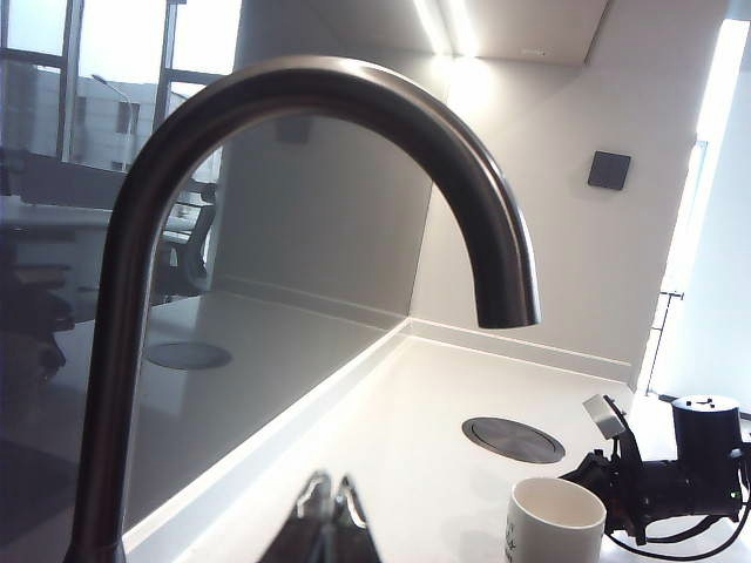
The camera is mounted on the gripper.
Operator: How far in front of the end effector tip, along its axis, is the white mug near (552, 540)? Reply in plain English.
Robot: Projected onto the approach axis, the distance from the fingertips to the white mug near (552, 540) comes to 239 mm.
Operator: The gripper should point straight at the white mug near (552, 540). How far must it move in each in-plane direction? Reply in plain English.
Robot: To face the white mug near (552, 540) head-on, the hand should translate 153 mm right and 346 mm down.
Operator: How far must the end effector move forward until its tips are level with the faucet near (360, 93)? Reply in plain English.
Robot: The along-axis distance from the fingertips to the faucet near (360, 93) works out to 151 mm.
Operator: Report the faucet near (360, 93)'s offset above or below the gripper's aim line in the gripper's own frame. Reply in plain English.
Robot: The up/down offset of the faucet near (360, 93) from the tool axis, in the gripper's frame, is 44 mm up.
